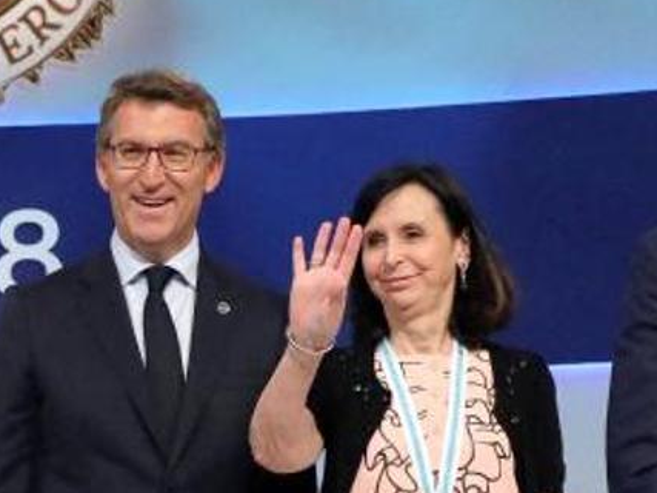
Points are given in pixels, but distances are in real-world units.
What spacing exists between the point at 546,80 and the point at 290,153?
0.62 meters

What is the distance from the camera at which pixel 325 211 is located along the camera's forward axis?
5.15 meters

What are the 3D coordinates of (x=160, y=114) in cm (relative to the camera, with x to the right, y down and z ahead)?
(-25, -20, 325)

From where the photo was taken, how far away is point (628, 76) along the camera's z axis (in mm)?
5095

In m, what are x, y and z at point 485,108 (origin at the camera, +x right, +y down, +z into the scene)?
(0.37, -0.32, 5.11)

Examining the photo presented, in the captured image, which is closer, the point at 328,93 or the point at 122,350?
the point at 122,350

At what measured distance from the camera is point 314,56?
17.0 ft

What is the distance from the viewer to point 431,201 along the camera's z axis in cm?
324

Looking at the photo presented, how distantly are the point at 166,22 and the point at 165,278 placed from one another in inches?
79.0

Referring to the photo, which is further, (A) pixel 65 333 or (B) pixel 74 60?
(B) pixel 74 60

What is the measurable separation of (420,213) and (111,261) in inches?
19.1

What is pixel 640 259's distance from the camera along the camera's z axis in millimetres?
3291

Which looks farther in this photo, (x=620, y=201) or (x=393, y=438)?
(x=620, y=201)

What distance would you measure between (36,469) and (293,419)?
46 cm

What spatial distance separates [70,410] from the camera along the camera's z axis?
10.5 ft

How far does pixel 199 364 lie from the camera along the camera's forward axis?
3.24 m

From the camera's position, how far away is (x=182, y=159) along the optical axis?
325 centimetres

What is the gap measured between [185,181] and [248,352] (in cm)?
27

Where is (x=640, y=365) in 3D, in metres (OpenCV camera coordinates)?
(0.45, 0.17, 3.22)

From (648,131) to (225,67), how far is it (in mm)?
1004

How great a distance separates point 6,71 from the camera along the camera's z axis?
521 centimetres
